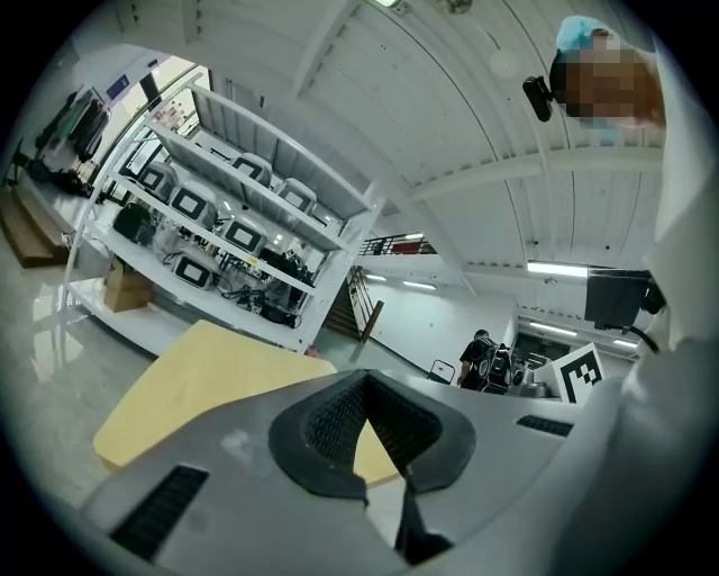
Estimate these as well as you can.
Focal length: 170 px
I need to know which is nearer the camera, the spot at pixel (483, 273) or the spot at pixel (225, 370).
Going with the spot at pixel (225, 370).
I'd like to know the distance between the spot at pixel (235, 177) and the spot at pixel (225, 370).
That's roughly 112 centimeters.
What's the depth of the spot at pixel (365, 266) in this frame?
Its depth is about 629 centimeters.
What is the depth value of the spot at pixel (235, 177)?
Close to 81 centimeters.
Is it the case that the spot at pixel (438, 261) lies farther from the camera than the spot at pixel (515, 223)? True or false?
true
Estimate depth: the spot at pixel (519, 321).
About 413 centimeters from the camera.
Could you tell me how far apart the spot at pixel (519, 321) and the spot at pixel (515, 223) really are?
approx 406 centimeters
